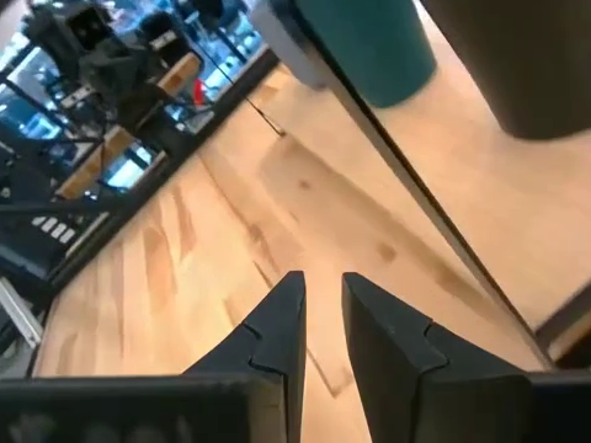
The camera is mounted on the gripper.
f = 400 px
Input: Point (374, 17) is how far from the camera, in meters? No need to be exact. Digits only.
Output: 0.23
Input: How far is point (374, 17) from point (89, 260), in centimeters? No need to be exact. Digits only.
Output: 67
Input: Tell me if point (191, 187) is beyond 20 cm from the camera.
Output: Yep
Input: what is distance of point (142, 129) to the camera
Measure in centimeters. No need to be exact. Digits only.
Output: 68
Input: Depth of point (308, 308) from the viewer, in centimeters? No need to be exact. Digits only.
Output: 29
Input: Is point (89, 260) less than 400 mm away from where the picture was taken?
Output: Nope
